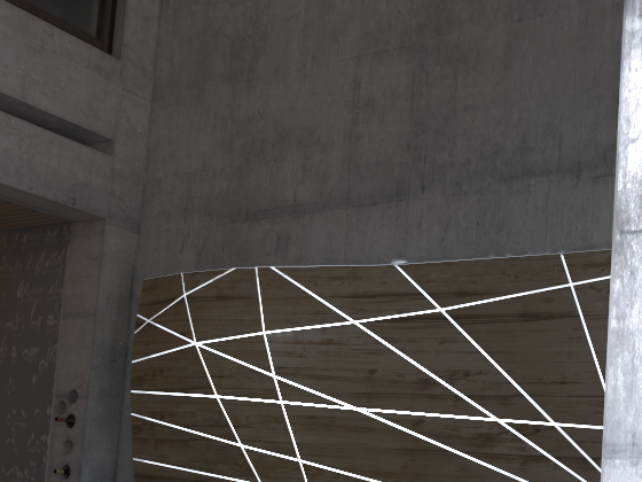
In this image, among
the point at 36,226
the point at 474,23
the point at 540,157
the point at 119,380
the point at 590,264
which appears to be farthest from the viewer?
the point at 36,226

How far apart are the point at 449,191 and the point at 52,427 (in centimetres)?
324

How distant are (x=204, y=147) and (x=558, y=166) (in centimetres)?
266

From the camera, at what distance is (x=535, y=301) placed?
537cm

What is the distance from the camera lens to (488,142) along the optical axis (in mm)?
5812

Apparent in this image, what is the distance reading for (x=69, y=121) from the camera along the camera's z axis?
273 inches

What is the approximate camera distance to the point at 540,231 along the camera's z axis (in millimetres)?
5486

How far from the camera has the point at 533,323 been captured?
534 centimetres

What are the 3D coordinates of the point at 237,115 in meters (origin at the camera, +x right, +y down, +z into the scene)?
(-0.56, -0.83, 7.03)

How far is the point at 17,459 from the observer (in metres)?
7.09

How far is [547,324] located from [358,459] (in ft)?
4.36

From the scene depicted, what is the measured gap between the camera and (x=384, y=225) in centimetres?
610

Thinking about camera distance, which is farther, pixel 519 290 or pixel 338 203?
pixel 338 203

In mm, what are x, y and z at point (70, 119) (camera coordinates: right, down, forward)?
(-1671, -790, 6942)

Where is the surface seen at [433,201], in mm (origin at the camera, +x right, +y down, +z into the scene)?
(657, -222, 5933)

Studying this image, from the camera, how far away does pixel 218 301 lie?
20.8 ft

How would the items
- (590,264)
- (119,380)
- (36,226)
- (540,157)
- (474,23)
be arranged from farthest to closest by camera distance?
1. (36,226)
2. (119,380)
3. (474,23)
4. (540,157)
5. (590,264)

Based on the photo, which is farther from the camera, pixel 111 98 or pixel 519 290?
pixel 111 98

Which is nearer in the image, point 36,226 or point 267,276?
point 267,276

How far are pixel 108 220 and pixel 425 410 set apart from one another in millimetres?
2807

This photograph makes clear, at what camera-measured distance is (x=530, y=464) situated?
16.8 feet

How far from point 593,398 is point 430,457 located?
37.8 inches

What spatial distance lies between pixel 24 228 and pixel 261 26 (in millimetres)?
2308
